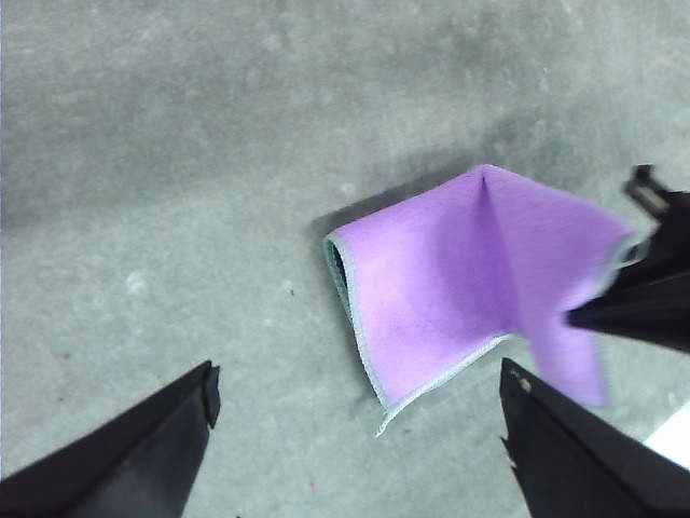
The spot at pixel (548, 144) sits 37.6 cm from the camera.
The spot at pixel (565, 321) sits 24.7 cm from the camera.
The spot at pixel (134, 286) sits 24.0 cm from the camera.
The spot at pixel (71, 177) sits 22.7 cm from the camera.
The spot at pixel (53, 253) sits 22.4 cm from the camera.
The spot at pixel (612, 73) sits 41.2 cm from the camera.
